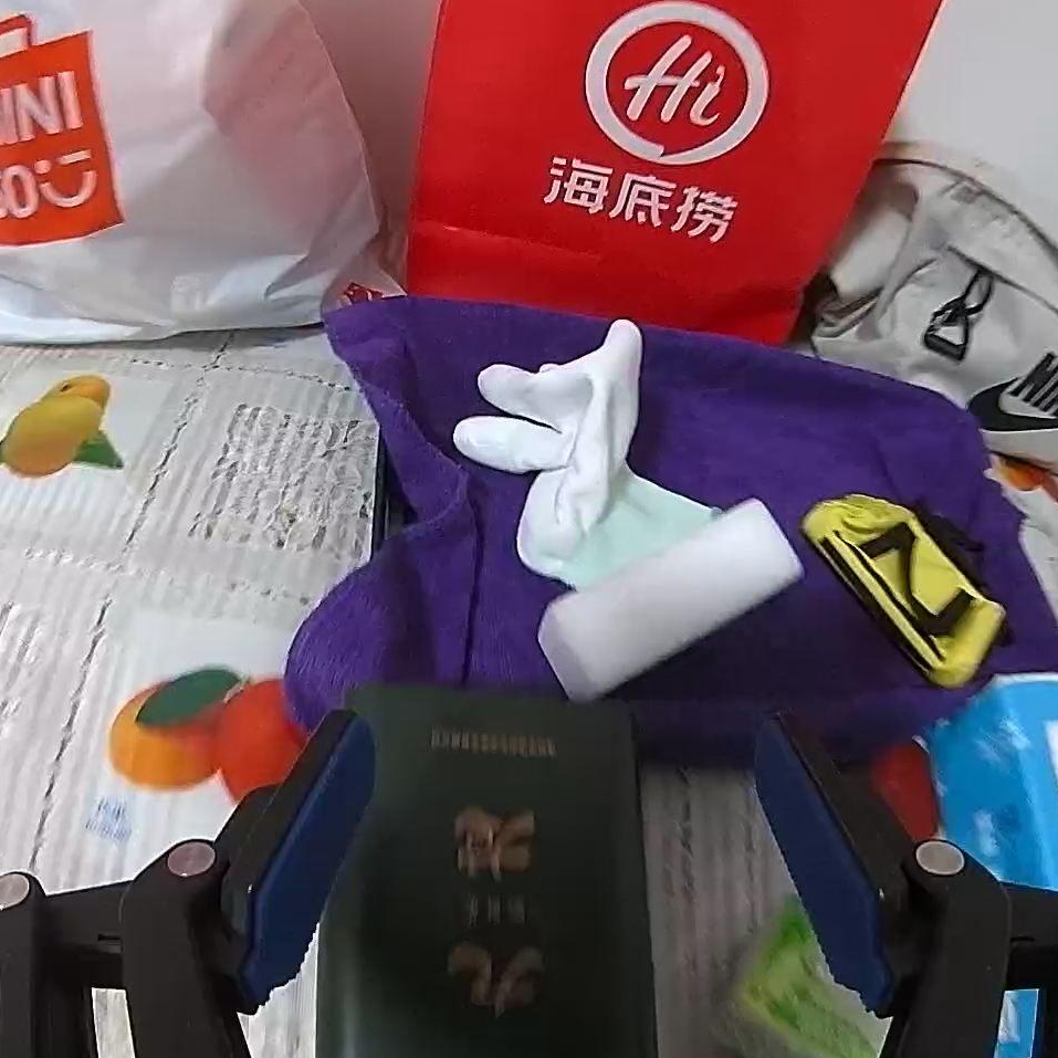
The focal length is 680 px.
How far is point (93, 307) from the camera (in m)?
0.252
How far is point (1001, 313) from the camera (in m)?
0.348
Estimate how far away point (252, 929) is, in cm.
6.4
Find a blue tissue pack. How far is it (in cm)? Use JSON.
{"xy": [1033, 774], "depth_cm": 20.1}
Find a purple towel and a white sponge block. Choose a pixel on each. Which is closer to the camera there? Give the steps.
Purple towel: at (739, 420), depth ≈ 36.0 cm
White sponge block: at (604, 635), depth ≈ 19.6 cm
Compare the depths: 19.6 < 36.0
Closer: white sponge block
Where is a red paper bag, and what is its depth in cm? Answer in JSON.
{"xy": [677, 55], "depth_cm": 24.8}
